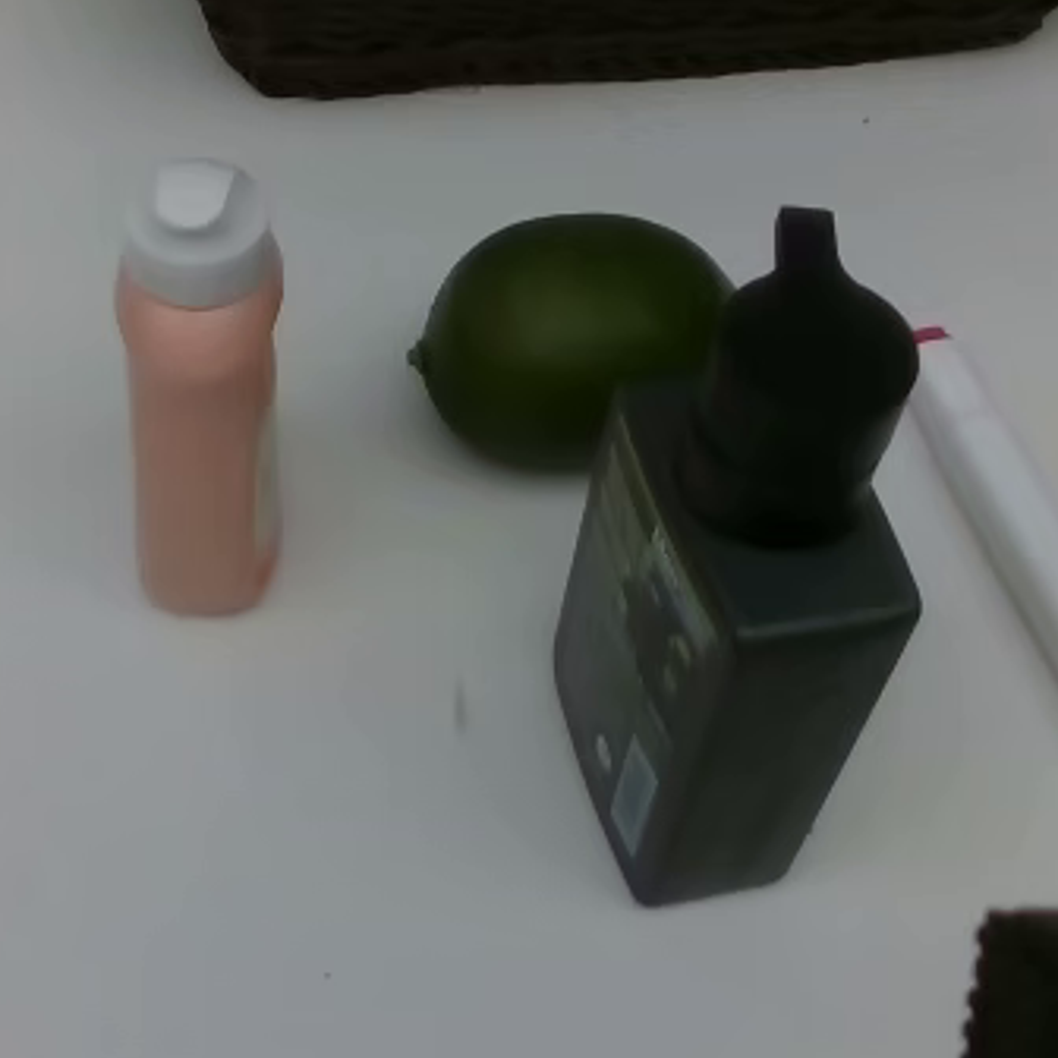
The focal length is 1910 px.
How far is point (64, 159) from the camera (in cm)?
52.9
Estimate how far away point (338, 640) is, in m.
0.434
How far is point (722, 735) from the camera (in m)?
0.331
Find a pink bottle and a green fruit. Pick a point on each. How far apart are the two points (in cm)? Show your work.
Pink bottle: at (203, 269), depth ≈ 35.1 cm
Green fruit: at (568, 310), depth ≈ 43.2 cm
Offset across the image ≈ 7.9 cm
Depth offset = 43.2 - 35.1 = 8.1 cm
Straight-line distance = sqrt(offset across the image^2 + depth offset^2) = sqrt(7.9^2 + 8.1^2) = 11.3 cm
